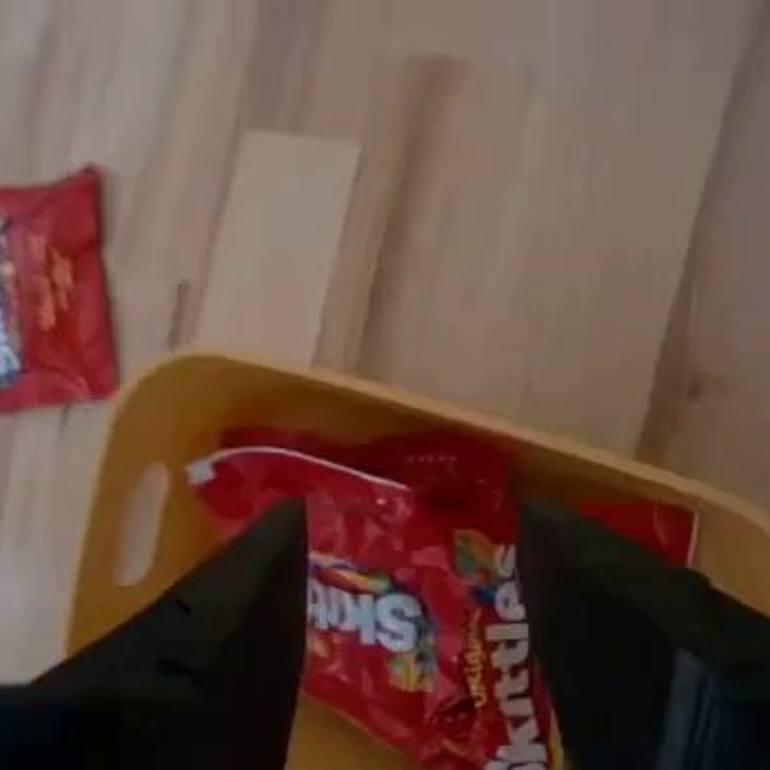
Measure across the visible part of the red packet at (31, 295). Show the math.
Real span ≈ 8.1 cm
Endpoints: (16, 188), (48, 405)
Span in the image = sqrt((48 - 16)^2 + (405 - 188)^2) = 219 px
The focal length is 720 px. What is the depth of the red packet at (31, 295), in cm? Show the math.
Depth = focal length * real span / span in the image = 720 * 8.1 / 219 = 26.6 cm
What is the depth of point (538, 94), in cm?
18.8
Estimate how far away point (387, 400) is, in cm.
14.6
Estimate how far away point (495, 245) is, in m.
0.192
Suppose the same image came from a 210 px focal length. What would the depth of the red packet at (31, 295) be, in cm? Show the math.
Depth = focal length * real span / span in the image = 210 * 8.1 / 219 = 7.8 cm
